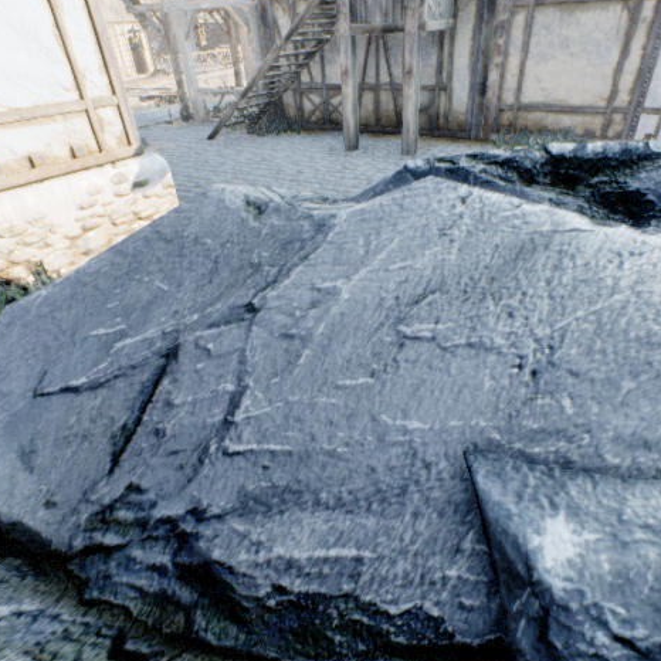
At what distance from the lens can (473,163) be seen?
9.73 feet

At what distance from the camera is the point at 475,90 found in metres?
10.0

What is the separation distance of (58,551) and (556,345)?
2.53 metres

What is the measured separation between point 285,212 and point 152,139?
1208cm

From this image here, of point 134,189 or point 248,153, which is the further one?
point 248,153

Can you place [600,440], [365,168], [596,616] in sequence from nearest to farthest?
[596,616] < [600,440] < [365,168]

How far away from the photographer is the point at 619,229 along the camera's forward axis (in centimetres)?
200

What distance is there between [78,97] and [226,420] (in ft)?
17.2

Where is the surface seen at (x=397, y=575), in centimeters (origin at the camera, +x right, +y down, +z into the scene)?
(27, 97, 173)

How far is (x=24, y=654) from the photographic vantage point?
1879mm

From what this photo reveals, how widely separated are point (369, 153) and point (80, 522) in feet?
30.5

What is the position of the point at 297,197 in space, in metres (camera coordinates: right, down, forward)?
(-0.24, -0.96, 3.38)

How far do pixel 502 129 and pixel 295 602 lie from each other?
35.3 ft

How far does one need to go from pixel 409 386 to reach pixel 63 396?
185cm

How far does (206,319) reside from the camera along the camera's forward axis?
7.75 ft

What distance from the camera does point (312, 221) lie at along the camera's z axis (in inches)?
95.8

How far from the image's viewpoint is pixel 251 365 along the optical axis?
2135 mm

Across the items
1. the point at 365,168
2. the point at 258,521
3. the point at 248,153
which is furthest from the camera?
the point at 248,153

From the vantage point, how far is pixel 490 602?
1660 mm

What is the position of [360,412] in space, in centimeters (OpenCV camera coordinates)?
(14, 36, 197)

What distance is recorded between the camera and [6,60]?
4919 mm

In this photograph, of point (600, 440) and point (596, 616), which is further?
point (600, 440)

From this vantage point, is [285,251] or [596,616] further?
[285,251]
